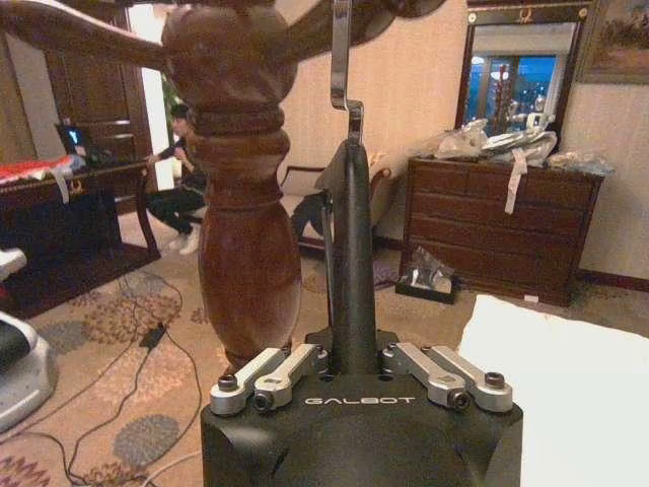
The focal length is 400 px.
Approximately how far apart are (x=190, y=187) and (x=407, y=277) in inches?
76.58

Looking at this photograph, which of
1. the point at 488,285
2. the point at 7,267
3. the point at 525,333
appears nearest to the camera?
the point at 525,333

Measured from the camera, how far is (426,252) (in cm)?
298.0

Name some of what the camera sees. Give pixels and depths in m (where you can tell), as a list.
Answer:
- clothes hanger (345, 182)
- dark wooden coat stand (243, 203): 0.290 m

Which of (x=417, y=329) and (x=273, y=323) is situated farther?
(x=417, y=329)

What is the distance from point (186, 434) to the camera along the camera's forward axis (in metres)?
1.65

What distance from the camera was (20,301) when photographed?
8.145 feet

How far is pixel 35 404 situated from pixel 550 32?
3556mm

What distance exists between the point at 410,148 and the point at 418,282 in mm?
988

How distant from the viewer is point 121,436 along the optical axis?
1623 mm

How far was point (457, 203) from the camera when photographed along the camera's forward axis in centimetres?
276.9

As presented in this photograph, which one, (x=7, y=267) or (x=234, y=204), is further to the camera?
(x=7, y=267)

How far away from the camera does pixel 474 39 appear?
9.128ft

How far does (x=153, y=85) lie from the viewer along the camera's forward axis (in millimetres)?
4358

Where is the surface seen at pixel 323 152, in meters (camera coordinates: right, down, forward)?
(-0.022, -0.863, 3.603)

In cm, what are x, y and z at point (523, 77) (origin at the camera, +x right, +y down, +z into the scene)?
(136.9, -118.6, 275.0)

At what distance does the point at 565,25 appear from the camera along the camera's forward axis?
8.397ft

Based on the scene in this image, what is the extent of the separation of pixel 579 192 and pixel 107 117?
4195 mm
